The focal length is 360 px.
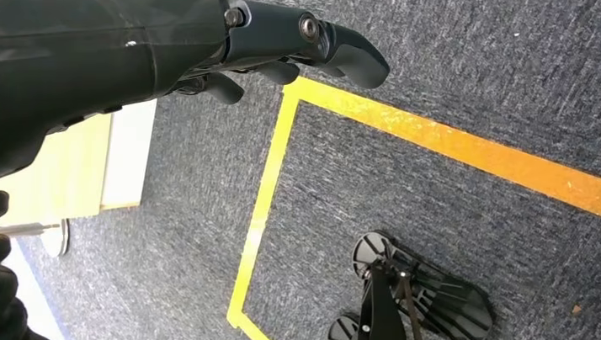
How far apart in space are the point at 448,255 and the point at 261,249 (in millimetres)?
361

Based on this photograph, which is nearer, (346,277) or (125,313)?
(346,277)

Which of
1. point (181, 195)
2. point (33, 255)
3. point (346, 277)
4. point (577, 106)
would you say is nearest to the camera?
point (577, 106)

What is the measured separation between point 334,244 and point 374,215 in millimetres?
95

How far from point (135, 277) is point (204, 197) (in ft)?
1.38

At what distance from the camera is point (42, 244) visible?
150.3cm

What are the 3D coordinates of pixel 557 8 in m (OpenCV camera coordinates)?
(0.300, -0.188, 0.445)

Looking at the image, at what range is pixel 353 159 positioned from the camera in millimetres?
605

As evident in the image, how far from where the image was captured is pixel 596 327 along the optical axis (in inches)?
17.14

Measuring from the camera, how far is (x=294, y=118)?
0.67 meters

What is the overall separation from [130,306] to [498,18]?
116.2 cm

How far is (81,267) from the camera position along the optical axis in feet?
4.16

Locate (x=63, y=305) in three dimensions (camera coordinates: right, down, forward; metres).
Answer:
(-0.967, 0.551, 1.393)

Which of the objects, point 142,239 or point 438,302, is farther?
point 142,239

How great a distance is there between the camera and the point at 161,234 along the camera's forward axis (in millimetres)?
953

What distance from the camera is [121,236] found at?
42.46 inches

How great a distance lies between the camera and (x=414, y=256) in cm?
55.1

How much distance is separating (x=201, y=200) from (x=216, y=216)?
2.42 inches

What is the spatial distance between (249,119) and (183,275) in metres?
0.46

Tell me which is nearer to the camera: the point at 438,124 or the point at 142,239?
the point at 438,124

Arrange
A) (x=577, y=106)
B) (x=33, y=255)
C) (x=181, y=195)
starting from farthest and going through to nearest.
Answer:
1. (x=33, y=255)
2. (x=181, y=195)
3. (x=577, y=106)

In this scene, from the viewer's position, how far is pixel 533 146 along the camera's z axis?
46.4 cm

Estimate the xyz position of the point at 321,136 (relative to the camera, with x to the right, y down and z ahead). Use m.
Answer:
(0.035, -0.057, 0.639)
